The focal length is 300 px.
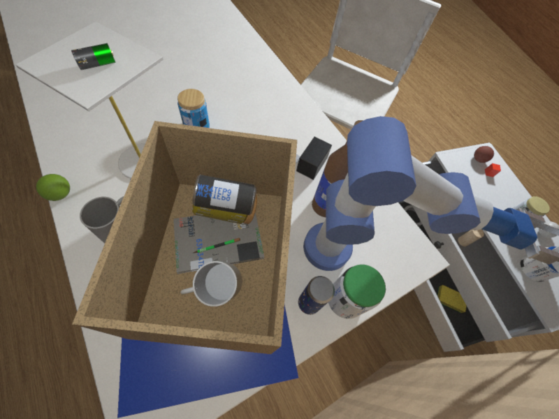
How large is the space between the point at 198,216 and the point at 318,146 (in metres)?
0.38

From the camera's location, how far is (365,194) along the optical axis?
433 mm

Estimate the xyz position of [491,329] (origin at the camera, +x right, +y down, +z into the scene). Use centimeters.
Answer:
(67.0, 37.9, 93.8)

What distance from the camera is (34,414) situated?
3.719 feet

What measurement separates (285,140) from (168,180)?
0.983 ft

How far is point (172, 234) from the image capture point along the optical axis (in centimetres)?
73.0

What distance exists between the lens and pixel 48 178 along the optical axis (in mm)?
703

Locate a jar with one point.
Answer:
(193,108)

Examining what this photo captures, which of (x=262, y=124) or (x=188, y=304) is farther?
(x=262, y=124)

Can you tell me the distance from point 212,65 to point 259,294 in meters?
0.81

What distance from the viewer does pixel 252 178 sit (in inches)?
29.42

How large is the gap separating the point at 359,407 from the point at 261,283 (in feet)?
2.14

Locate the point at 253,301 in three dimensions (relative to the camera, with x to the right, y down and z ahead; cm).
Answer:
(-5.9, 20.8, 67.1)

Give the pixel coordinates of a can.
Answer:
(224, 195)

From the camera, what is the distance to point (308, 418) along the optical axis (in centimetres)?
120.7

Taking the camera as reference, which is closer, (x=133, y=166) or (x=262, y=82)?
(x=133, y=166)

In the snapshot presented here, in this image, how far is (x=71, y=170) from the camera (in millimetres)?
795

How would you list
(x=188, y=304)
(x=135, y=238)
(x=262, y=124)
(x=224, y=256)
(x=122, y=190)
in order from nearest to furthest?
1. (x=135, y=238)
2. (x=188, y=304)
3. (x=224, y=256)
4. (x=122, y=190)
5. (x=262, y=124)

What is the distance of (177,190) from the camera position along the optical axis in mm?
790
